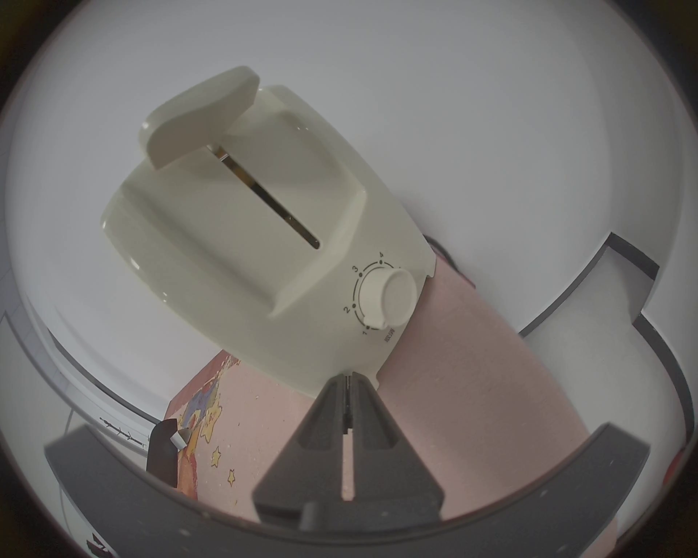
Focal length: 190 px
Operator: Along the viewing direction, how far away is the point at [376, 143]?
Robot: 22.2 cm
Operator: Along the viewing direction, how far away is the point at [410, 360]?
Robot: 10.3 cm
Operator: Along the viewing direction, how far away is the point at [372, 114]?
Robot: 20.1 cm
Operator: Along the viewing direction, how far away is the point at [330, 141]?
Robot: 8.1 cm
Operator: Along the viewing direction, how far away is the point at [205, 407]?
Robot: 26.3 cm
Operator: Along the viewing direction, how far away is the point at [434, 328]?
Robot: 10.7 cm
